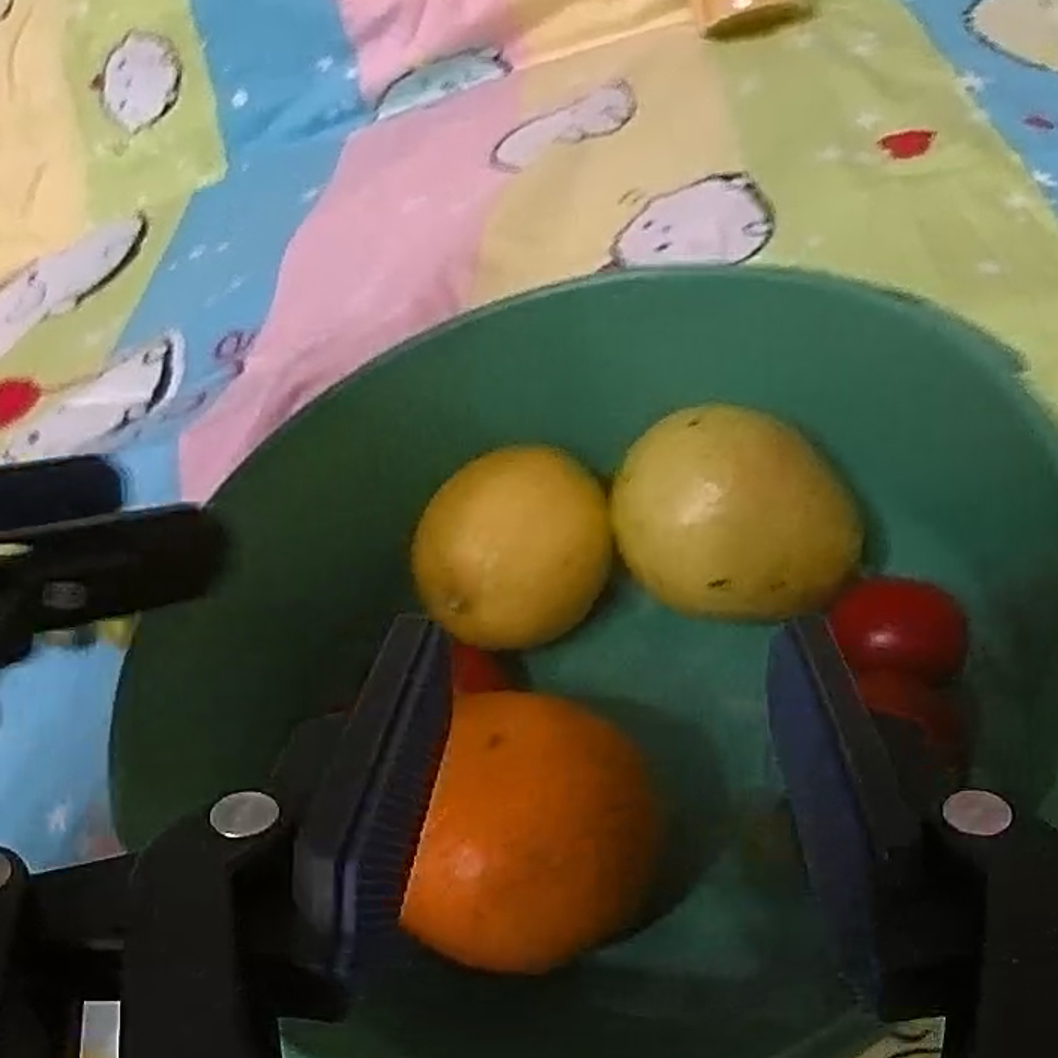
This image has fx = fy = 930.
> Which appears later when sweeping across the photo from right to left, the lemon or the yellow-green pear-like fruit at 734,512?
The lemon
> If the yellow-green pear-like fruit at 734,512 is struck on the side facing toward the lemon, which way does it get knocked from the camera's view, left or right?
Right
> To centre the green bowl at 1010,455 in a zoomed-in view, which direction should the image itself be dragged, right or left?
Left
